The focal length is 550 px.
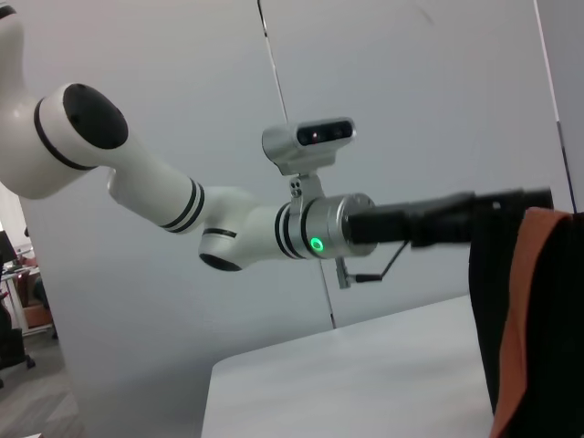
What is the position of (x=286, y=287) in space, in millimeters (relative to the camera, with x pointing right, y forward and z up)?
(-18, 813, -100)

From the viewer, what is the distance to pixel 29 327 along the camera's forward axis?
3.595m

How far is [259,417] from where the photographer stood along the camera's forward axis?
0.603m

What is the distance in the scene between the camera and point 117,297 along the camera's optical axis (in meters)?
0.797

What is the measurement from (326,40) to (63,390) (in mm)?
2264

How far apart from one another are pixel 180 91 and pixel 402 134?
320mm

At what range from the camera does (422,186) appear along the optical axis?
80.9cm

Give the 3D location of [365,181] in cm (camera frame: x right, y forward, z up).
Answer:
(9.7, 80.1, 5.7)

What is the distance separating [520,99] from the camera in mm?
807

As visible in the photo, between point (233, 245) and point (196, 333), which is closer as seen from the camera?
point (233, 245)

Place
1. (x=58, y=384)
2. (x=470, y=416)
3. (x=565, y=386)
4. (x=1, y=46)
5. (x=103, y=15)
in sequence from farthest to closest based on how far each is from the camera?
(x=58, y=384)
(x=103, y=15)
(x=470, y=416)
(x=1, y=46)
(x=565, y=386)

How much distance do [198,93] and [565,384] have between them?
0.621 m

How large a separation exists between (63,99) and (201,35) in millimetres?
388

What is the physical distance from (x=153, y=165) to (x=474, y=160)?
0.509m

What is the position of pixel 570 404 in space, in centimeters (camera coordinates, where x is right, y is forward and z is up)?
(12.9, 26.5, -8.8)

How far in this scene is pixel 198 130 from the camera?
77.1 centimetres

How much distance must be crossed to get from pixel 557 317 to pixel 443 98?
589mm

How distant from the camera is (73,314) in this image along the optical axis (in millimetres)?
794

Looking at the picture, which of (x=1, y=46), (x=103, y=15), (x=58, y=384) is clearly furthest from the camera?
(x=58, y=384)

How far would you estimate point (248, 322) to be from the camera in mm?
816

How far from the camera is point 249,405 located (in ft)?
2.093

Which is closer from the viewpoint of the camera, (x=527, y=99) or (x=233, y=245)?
(x=233, y=245)

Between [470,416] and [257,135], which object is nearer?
[470,416]
